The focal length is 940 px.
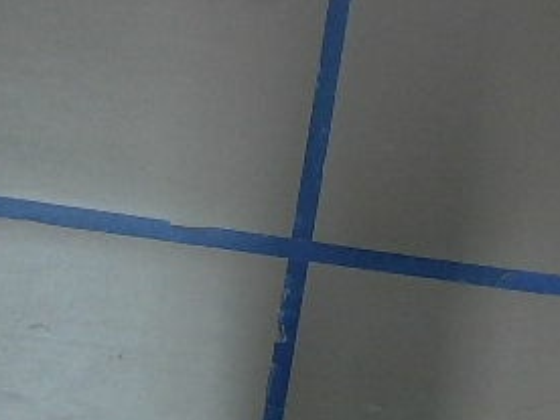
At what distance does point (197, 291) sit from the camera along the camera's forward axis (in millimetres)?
456

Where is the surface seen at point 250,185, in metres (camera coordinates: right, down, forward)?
(-0.014, -0.011, 0.453)

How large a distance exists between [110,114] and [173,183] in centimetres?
4.3

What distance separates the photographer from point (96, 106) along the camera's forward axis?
0.446 meters

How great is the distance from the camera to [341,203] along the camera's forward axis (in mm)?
456

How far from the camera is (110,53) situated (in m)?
0.445

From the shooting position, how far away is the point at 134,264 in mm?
453

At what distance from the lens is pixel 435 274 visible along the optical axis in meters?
0.461

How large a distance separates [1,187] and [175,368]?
0.120 m

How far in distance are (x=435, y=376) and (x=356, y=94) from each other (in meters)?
0.144

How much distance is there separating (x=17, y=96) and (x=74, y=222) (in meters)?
0.063

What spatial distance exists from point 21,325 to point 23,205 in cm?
5.8

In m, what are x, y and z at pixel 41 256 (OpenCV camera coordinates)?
(-0.114, 0.022, 0.451)

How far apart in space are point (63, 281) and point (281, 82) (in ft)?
0.461

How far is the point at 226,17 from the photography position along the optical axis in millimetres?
447

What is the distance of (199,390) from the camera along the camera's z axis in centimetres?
46.0

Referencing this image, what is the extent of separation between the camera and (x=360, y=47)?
0.451 m

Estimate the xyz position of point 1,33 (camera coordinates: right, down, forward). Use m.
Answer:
(-0.128, -0.080, 0.441)
